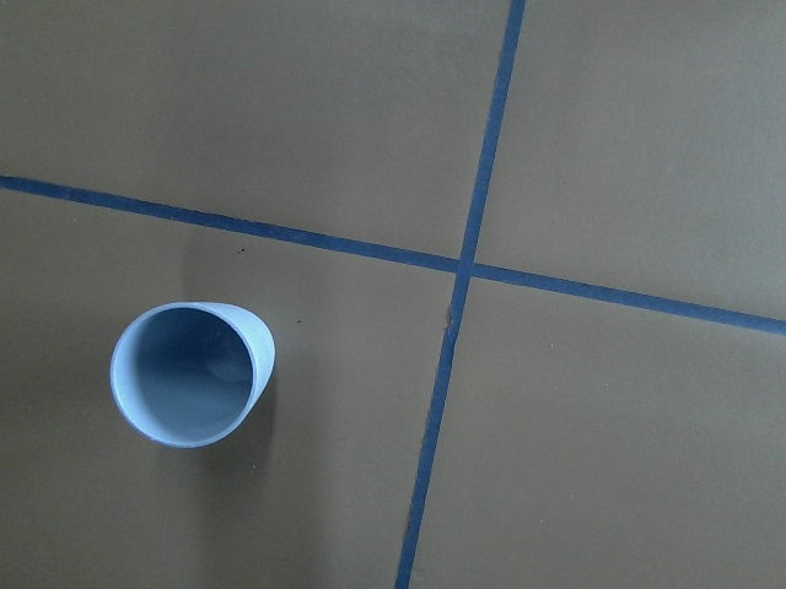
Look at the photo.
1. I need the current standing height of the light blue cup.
~10.4 centimeters.
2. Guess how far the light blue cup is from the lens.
~38.1 centimeters.
